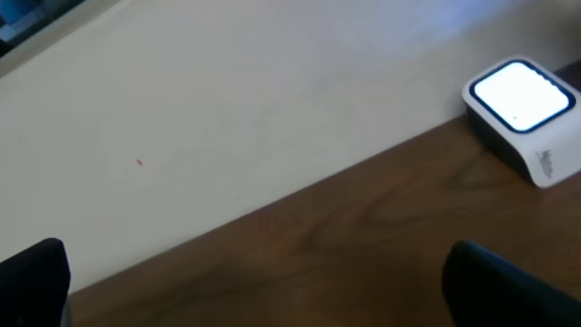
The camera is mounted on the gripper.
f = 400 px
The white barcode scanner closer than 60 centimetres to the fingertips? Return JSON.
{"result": true}
